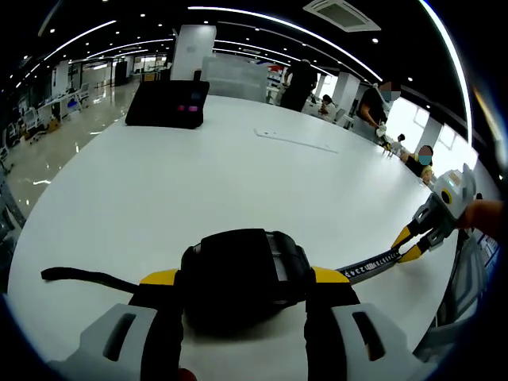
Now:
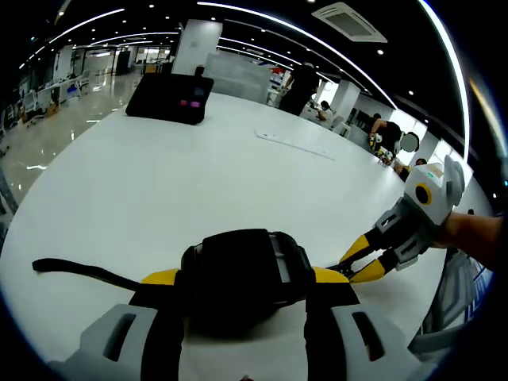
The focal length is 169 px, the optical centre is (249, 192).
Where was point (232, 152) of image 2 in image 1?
[232, 153]
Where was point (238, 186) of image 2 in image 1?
[239, 186]
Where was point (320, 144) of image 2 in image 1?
[322, 138]
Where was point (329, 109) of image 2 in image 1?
[331, 103]
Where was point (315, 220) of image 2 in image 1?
[319, 215]
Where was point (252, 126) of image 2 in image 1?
[252, 125]
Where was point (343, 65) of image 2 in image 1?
[341, 57]
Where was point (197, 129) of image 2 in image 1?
[196, 133]
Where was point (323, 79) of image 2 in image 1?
[322, 73]
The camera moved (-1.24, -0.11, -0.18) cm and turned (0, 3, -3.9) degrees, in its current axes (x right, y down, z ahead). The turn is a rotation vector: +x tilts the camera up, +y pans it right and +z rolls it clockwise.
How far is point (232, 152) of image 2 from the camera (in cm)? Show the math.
Same point in image 1: (232, 153)
Lens distortion: small
Without the rotation = (232, 153) rotated by (0, -3, 3.9) degrees = (226, 151)
Disparity in x = 226 − 232 = -6 px, too small to triangulate
Depth ≈ 34.7 cm
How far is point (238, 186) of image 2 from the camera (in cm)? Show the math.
Same point in image 1: (239, 186)
Lens distortion: small
Without the rotation = (239, 186) rotated by (0, -3, 3.9) degrees = (231, 185)
Disparity in x = 231 − 238 = -7 px, too small to triangulate
Depth ≈ 27.0 cm
